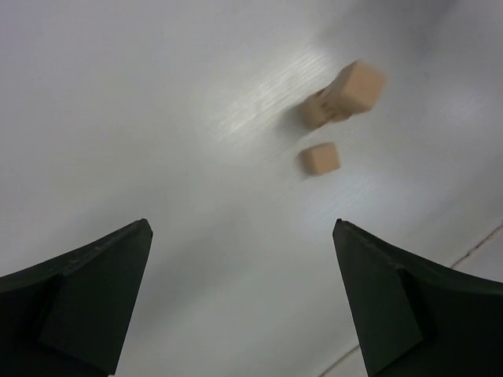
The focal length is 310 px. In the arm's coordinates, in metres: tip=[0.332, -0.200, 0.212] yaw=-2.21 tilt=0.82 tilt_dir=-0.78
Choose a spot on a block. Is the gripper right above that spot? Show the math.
Block: at (320, 159)
Spot straight below the gripper: (221, 194)
Error right in the image ~ 0.107 m
Error up in the image ~ 0.039 m
Image right, in the arm's axes = (cos(yaw), sin(yaw)) = (cos(-2.21), sin(-2.21)) = (-0.597, -0.803)
Image up, in the arm's axes = (-sin(yaw), cos(yaw)) = (0.803, -0.597)
Move = error right * image right + error up * image up = 0.107 * (-0.597, -0.803) + 0.039 * (0.803, -0.597) = (-0.033, -0.109) m
New position = tip + move = (0.332, -0.200) + (-0.033, -0.109) = (0.299, -0.309) m
Distance to move = sqrt((-0.033)**2 + (-0.109)**2) = 0.114 m
Lined up (within 0.02 m)? 0.114 >= 0.02, so no
